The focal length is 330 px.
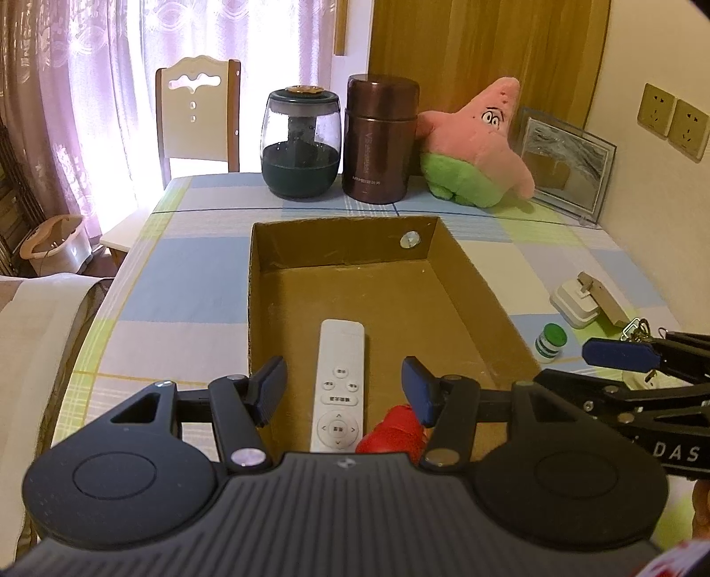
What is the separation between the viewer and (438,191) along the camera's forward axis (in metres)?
0.530

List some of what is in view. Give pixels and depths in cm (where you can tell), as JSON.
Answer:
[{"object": "pink plush star", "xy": [479, 147], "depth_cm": 44.7}, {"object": "white remote", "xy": [340, 384], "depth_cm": 25.8}, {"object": "small red toy", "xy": [393, 437], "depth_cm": 20.5}, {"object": "chair", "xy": [200, 116], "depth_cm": 98.4}, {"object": "open cardboard box", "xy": [262, 311]}, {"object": "dark glass jar", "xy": [302, 142]}]

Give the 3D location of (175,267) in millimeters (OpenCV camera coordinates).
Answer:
(-210, -18, 368)

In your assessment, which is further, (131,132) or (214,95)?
(131,132)

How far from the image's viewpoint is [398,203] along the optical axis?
520 mm

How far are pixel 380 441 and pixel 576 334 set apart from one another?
0.293m

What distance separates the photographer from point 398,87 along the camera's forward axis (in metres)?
0.406

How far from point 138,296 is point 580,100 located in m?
0.864

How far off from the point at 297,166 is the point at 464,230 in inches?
10.50

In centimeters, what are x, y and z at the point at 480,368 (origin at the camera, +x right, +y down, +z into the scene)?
(13.0, 8.3, 29.4)

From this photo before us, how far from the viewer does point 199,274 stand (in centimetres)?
36.3

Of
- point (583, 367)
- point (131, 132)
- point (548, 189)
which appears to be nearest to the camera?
point (583, 367)

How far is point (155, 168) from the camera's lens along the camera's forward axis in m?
1.264

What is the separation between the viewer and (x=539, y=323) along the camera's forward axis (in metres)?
0.343

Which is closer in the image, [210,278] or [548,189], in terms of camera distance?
[210,278]

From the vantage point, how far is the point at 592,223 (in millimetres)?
535

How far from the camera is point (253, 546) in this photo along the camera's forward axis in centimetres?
3.7

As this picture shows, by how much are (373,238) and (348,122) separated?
20.5 cm
